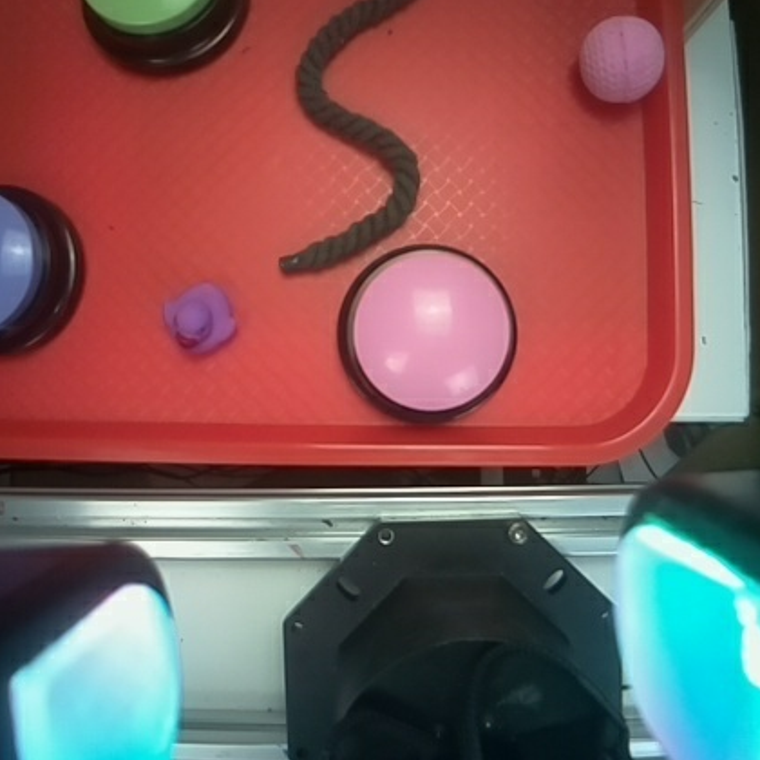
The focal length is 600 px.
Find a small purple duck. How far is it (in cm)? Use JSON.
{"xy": [199, 315], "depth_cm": 27.9}
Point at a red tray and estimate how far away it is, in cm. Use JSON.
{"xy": [13, 411], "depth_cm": 29.1}
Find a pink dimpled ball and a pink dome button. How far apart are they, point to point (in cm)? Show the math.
Pink dimpled ball: at (625, 57), depth ≈ 27.4 cm
Pink dome button: at (426, 330), depth ≈ 26.4 cm
Difference in the image plane ≈ 16.1 cm
Depth difference = 27.4 - 26.4 = 1.0 cm
Straight-line distance = √(difference in the image plane² + depth difference²) = √(16.1² + 1.0²) = 16.1 cm
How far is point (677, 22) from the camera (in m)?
0.29
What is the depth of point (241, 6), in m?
0.29
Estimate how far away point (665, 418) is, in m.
0.29
